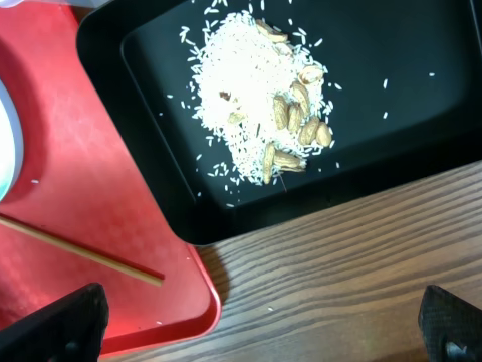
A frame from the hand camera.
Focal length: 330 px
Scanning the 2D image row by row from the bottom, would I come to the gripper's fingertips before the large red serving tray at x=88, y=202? yes
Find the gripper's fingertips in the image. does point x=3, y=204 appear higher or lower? higher
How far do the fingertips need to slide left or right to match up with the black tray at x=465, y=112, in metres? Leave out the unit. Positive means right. 0.148
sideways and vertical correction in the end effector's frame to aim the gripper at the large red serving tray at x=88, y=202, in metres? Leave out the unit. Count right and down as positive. -0.172, 0.080
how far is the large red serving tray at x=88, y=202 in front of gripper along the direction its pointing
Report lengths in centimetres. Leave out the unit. 20.6
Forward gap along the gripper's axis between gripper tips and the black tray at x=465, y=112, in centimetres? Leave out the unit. 16.8
